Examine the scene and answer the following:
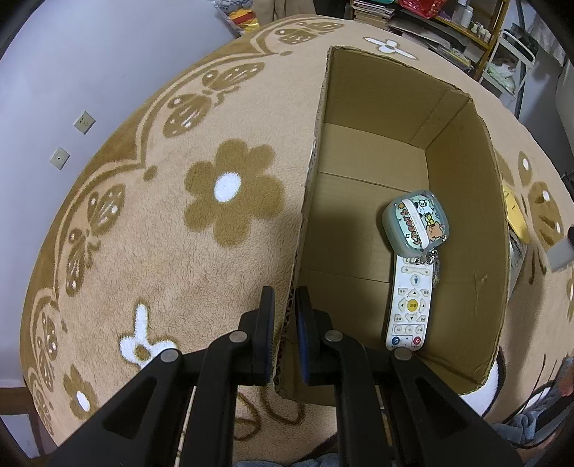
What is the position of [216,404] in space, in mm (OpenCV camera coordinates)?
(-19, 46, 45)

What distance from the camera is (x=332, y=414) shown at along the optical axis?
0.166 meters

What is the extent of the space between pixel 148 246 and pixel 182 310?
8.3cm

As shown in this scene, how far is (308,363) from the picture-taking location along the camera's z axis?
0.068 m

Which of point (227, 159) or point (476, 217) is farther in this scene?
point (227, 159)

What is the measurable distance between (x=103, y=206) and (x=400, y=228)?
14.61 inches

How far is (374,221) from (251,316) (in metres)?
0.159

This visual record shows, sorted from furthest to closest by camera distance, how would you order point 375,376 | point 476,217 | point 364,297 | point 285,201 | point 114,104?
1. point 114,104
2. point 285,201
3. point 364,297
4. point 476,217
5. point 375,376

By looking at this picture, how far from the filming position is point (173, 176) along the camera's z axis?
0.789 ft

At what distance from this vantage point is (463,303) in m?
0.134

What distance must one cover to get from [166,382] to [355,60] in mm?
233

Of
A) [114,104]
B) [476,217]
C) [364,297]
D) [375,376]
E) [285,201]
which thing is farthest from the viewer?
[114,104]

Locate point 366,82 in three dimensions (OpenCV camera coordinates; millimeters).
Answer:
(73, -138, 162)

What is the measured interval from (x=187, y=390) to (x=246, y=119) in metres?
0.280

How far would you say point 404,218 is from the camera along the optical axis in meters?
0.166

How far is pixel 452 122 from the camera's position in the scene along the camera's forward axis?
0.160m

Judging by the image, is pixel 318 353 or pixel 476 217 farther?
pixel 476 217

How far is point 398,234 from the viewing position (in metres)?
0.168

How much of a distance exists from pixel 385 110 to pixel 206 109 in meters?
0.237

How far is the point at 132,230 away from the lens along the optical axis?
0.225m

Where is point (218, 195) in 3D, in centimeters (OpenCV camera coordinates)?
(-7.2, -4.1, 22.8)

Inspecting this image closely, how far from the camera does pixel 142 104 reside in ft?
1.039
